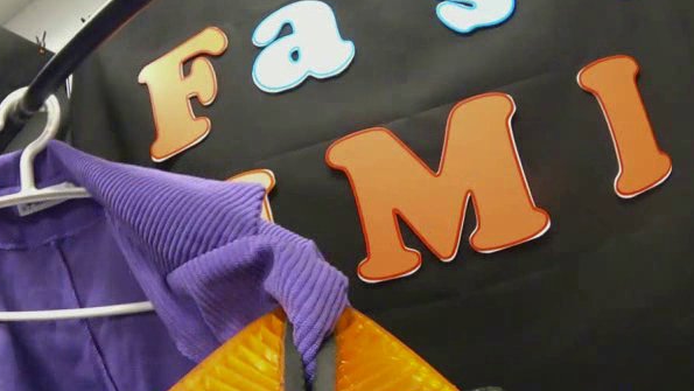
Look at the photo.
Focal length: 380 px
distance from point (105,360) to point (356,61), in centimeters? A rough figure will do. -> That's roughly 73 centimeters.
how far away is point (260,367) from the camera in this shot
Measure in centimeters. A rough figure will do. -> I'd estimate 10 centimeters.
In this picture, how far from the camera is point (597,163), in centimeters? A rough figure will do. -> Point (597,163) sits about 65 centimeters away.
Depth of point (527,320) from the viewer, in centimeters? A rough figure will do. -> I'd estimate 66 centimeters.
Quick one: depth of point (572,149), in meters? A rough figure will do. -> Looks like 0.66 meters.
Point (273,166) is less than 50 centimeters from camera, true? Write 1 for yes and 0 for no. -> 0
